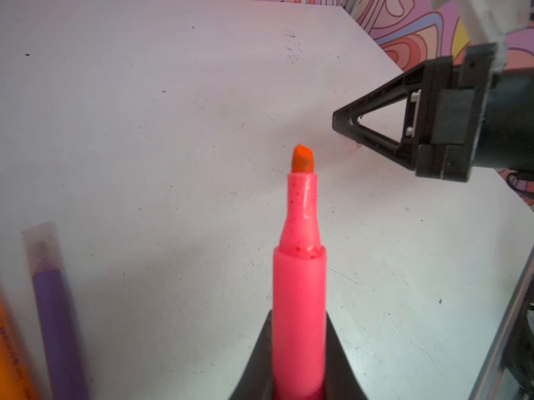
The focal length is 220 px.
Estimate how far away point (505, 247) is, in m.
0.39
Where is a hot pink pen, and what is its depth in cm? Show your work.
Location: (298, 322)
Edge pixels: (273, 272), (326, 273)
Apparent size = √((326 − 273)² + (273 − 272)²) = 53 px
True size ≈ 1.3 cm
Distance = focal length × true size ÷ apparent size = 220 × 1.3 ÷ 53 = 5.4 cm
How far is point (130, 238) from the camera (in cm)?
20.6
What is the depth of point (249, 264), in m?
0.23
